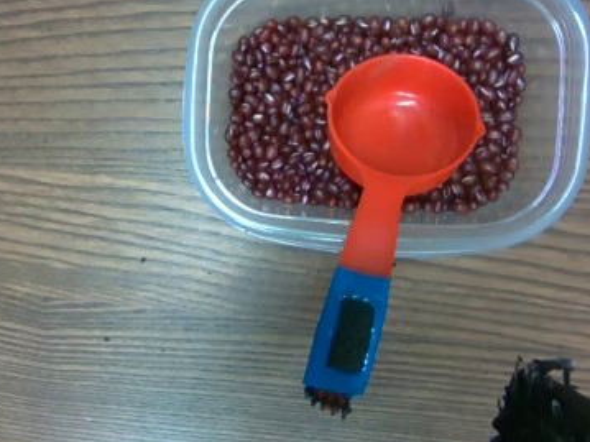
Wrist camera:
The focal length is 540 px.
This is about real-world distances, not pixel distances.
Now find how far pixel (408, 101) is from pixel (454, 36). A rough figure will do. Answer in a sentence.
Pixel (454, 36) and pixel (408, 101) are 3 centimetres apart.

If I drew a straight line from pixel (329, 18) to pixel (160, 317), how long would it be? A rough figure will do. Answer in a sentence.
Taking depth into account, pixel (329, 18) and pixel (160, 317) are 18 centimetres apart.

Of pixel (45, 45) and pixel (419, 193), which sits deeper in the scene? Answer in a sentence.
Ranking pixel (45, 45) and pixel (419, 193) by depth, the farther comes out as pixel (45, 45).

